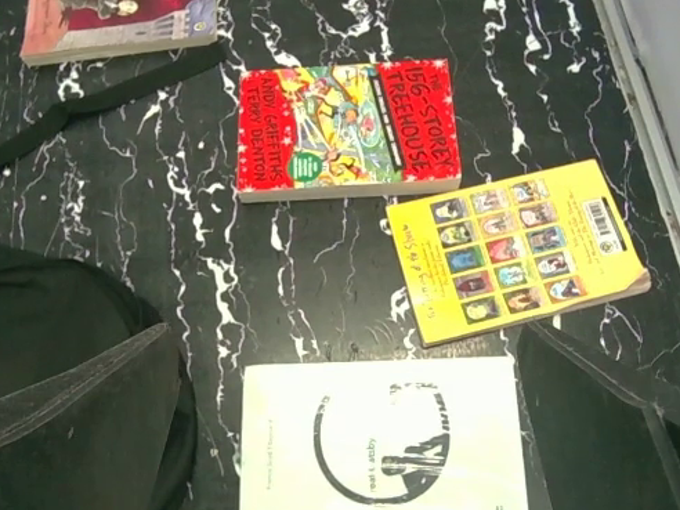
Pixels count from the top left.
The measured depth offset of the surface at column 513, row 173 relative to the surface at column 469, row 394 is 7.7 centimeters.
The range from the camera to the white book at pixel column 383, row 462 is 45.6 centimeters.
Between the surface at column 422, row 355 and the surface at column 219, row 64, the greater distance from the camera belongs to the surface at column 219, row 64.
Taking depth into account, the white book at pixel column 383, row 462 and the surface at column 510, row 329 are 15.3 centimeters apart.
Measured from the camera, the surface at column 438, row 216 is 53.2 centimeters away.
